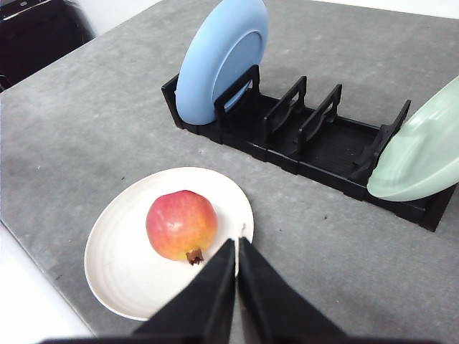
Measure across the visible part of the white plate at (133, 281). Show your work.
True size ~ 20.4 cm
Opposite edges: (90, 288), (233, 181)
Size in the image = sqrt((233 - 90)**2 + (288 - 181)**2) = 179 px
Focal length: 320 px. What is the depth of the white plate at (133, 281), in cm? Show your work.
Distance = focal length * true size / size in the image = 320 * 20.4 / 179 = 36.5 cm
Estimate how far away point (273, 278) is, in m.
0.091
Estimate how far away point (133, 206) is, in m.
0.438
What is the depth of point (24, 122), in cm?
64.4
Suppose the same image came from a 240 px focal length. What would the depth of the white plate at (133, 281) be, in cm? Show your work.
Distance = focal length * true size / size in the image = 240 * 20.4 / 179 = 27.4 cm
